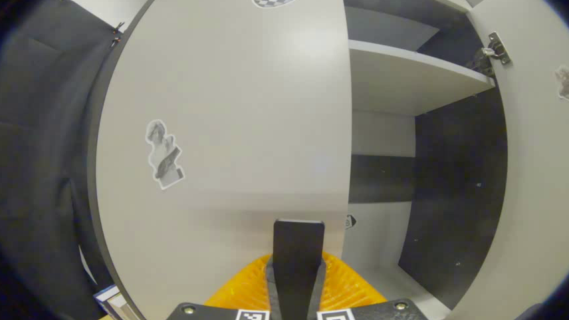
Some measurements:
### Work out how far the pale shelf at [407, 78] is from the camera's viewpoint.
0.243 m

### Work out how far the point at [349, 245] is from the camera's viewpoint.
0.447 m

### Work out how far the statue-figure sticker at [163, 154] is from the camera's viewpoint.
0.163 m

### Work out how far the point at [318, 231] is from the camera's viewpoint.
0.125 m

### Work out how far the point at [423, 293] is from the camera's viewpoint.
0.291 m

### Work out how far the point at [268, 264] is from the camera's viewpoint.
0.130 m

